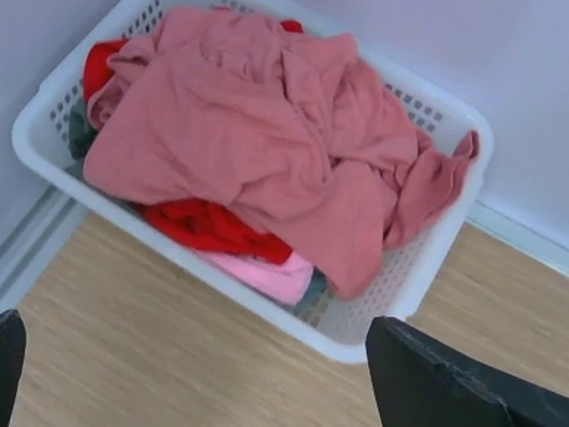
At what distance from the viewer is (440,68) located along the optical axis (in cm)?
52.5

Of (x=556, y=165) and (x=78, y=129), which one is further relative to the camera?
(x=556, y=165)

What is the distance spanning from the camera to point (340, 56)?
49.4cm

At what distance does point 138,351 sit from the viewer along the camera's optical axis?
494mm

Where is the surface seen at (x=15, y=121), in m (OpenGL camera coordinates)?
(-0.238, 0.082, -0.491)

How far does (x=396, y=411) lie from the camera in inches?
5.22

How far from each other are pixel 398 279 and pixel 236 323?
152mm

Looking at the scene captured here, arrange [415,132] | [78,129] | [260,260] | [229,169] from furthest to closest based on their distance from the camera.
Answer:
[415,132]
[78,129]
[260,260]
[229,169]

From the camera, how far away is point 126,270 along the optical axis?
525 millimetres

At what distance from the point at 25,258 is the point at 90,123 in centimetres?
14.5

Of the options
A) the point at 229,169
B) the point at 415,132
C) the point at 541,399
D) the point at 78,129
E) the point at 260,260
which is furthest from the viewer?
the point at 415,132

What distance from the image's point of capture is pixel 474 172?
49.6 centimetres

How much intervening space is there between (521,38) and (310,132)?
0.176 metres

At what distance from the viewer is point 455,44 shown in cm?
50.0

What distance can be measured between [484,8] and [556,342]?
317 millimetres

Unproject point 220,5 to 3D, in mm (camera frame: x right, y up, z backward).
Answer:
(-63, 199, -564)

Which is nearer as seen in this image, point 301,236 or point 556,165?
point 301,236

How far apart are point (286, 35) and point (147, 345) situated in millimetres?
295

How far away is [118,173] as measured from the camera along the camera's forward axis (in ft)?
1.434

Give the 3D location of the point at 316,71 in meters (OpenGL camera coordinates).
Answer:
(0.024, 0.113, -0.479)

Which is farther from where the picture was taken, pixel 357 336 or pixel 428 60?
pixel 428 60

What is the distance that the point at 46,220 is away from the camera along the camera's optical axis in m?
0.537

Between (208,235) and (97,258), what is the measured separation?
144mm
